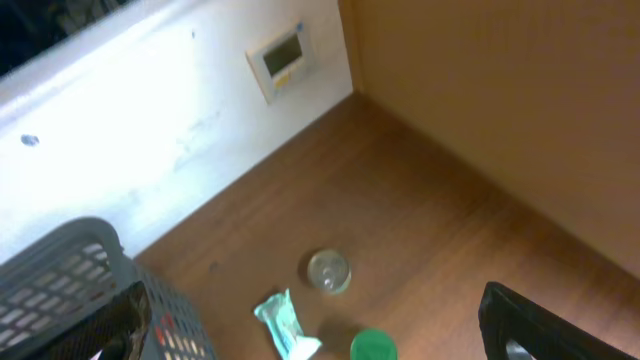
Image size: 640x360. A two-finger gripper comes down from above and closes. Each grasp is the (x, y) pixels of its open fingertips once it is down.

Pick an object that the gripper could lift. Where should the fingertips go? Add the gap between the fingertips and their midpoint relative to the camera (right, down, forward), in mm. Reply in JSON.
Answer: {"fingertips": [[309, 287], [351, 261]], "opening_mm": 90, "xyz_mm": [25, 175, 594]}

